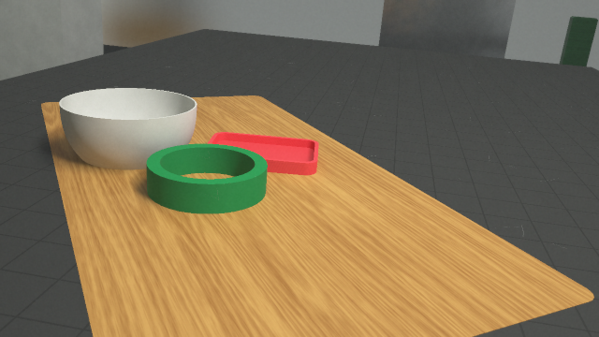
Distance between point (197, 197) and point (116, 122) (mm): 106
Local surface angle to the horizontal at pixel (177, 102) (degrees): 87
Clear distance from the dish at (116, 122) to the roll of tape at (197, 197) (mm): 7
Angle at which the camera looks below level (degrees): 20
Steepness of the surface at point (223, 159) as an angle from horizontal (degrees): 90
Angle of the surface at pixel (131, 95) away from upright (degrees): 2
